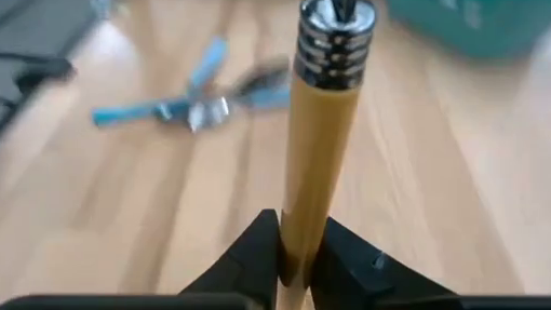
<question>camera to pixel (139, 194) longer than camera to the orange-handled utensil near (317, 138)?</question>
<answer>Yes.</answer>
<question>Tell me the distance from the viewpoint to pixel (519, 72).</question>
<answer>Somewhere near 40.6 centimeters.</answer>
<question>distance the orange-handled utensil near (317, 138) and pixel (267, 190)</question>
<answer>I'd say 22.0 centimeters.</answer>
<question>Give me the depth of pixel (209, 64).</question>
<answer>38.8 centimeters from the camera.</answer>
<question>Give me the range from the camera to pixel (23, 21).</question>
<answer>Its depth is about 212.1 centimeters.</answer>
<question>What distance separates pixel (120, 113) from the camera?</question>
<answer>It's 33.0 centimeters away.</answer>
